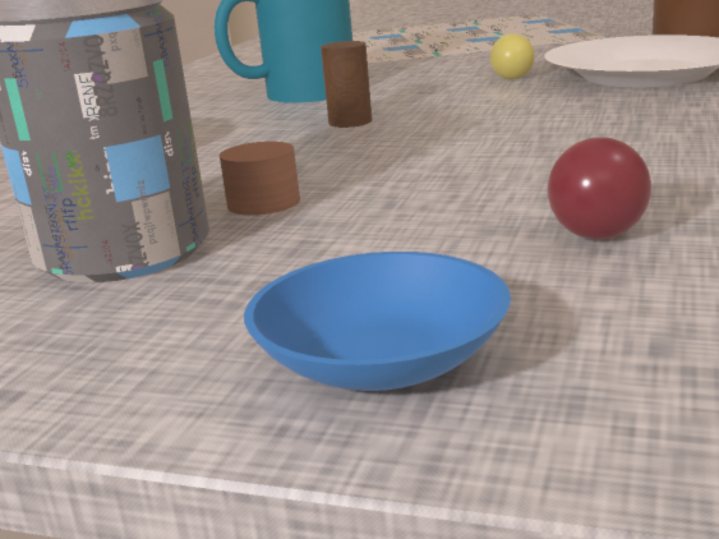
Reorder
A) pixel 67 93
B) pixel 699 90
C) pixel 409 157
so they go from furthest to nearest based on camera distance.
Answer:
pixel 699 90 > pixel 409 157 > pixel 67 93

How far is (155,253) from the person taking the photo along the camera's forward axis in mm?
380

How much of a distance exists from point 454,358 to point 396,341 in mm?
43

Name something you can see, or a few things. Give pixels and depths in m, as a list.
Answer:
- cylinder [346,83]: 0.594 m
- bowl [378,318]: 0.317 m
- ball [512,56]: 0.687 m
- mug [291,26]: 0.670 m

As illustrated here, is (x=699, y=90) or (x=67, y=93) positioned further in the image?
(x=699, y=90)

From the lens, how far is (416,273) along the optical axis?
322mm

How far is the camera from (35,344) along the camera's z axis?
332mm

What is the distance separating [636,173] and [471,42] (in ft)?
1.86

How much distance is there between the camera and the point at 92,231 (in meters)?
0.37

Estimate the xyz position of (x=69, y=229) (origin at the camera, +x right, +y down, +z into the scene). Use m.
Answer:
(-0.118, -0.016, 0.369)

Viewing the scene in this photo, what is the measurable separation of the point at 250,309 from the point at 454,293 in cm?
7.1

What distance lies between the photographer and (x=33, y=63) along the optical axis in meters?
0.34

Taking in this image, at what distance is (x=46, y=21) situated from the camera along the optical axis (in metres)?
0.34

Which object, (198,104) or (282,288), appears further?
(198,104)

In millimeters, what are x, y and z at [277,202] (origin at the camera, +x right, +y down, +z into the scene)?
(-41, -33, 449)

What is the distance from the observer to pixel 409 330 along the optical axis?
1.005 feet

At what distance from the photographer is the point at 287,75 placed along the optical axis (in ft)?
2.25

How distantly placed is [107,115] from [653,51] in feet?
1.69
